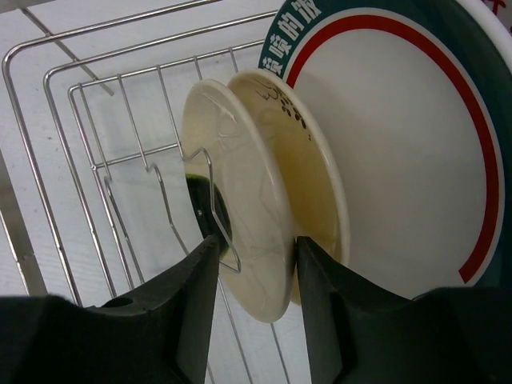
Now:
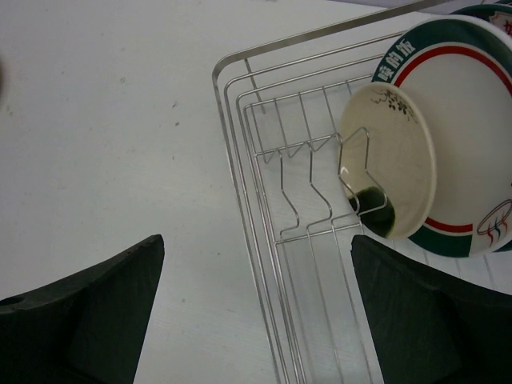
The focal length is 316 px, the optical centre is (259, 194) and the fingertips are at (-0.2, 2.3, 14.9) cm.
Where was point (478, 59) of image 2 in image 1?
[415, 44]
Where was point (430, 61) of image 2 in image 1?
[344, 36]
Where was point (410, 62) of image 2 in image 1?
[315, 34]
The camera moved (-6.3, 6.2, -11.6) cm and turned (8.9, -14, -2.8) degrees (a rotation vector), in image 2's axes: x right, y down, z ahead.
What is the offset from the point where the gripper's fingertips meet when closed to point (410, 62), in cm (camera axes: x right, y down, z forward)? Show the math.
Same point in image 1: (315, 34)
Lens distortion: small
Without the rotation = (315, 34) rotated by (-8.9, 14, 2.8) degrees = (400, 87)
Shift in y = 87 - 62 = 25 px
Pixels from centre = 87 - 194 = -107 px
Depth = (focal length · move down - pixels from centre · move ahead) / shift = (316 · 6.2 - (-107) · (-11.6)) / 25 = (1959.2 - 1241.2) / 25 = 718 / 25 = 28.7 cm
Right of the camera ≈ 13.9 cm
Down from the camera ≈ -12.1 cm
From the fingertips = (right, down, depth) - fingertips = (13.9, -12.1, 28.7) - (-0.2, 2.3, 14.9) = (14.1, -14.4, 13.8) cm
Is that point where the fingertips would close? no
